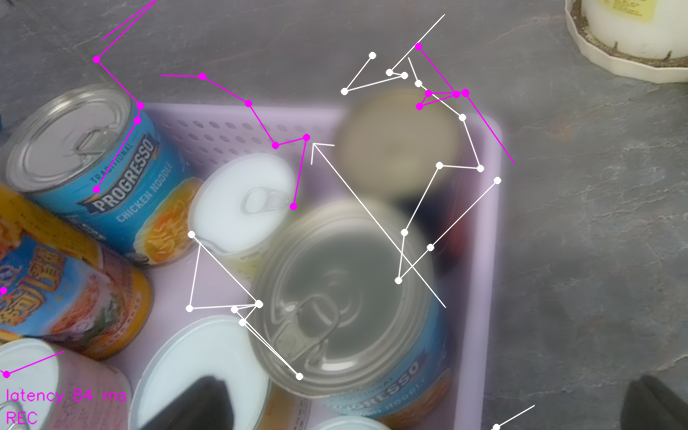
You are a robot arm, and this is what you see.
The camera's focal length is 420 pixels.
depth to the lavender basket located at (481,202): 9in
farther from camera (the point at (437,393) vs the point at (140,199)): The point at (140,199)
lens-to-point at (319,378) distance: 7in
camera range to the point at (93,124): 12in
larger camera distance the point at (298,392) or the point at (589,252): The point at (589,252)
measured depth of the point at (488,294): 8in
